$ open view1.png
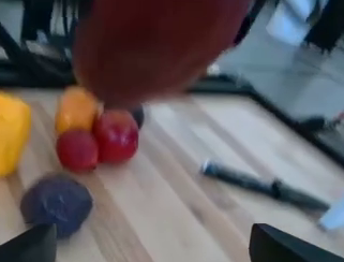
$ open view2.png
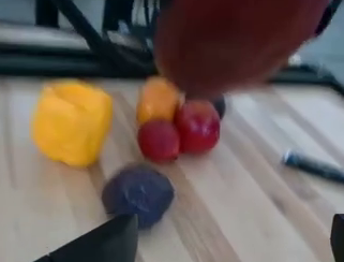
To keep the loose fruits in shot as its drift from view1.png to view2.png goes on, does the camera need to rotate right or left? right
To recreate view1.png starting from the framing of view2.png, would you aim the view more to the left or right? right
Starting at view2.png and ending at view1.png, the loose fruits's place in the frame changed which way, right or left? left
